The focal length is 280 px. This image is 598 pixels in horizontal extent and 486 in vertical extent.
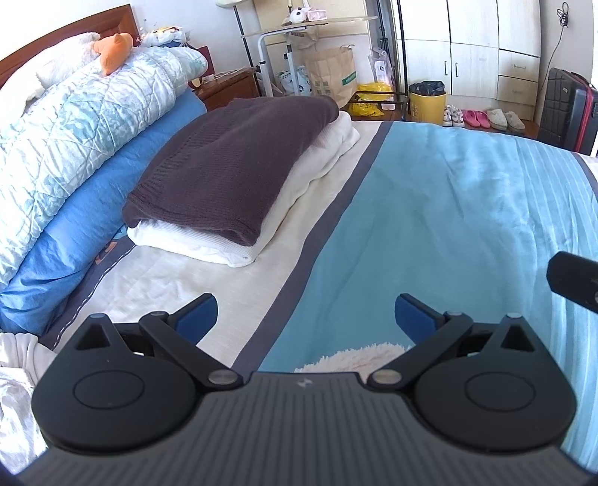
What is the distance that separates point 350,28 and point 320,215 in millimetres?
1799

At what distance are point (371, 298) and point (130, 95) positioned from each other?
0.586 meters

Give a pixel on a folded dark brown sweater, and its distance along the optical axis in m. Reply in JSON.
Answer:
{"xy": [232, 165], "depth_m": 0.334}

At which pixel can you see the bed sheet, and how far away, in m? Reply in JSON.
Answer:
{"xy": [429, 209], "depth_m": 0.405}

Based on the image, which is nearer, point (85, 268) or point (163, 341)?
point (163, 341)

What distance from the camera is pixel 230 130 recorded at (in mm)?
403

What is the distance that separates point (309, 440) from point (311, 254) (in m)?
0.338

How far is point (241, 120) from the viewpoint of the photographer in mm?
431

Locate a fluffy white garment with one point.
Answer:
[355,356]

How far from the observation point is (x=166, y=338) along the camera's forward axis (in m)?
0.076

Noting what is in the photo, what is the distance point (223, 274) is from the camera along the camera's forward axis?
0.392m

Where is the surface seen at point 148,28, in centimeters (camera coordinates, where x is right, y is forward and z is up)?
(-77.1, 93.5, 105.3)

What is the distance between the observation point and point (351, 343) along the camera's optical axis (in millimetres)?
281

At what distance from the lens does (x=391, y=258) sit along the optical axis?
0.354m

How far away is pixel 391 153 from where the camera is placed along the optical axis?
1.789 ft

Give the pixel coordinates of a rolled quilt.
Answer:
(75,120)

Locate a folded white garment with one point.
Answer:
[287,192]

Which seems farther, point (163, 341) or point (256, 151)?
point (256, 151)

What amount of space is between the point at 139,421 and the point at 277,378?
0.118ft

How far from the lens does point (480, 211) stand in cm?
37.6

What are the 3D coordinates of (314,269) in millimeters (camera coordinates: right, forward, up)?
(16, 363, -40)

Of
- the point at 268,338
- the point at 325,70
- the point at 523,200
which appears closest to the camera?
the point at 268,338
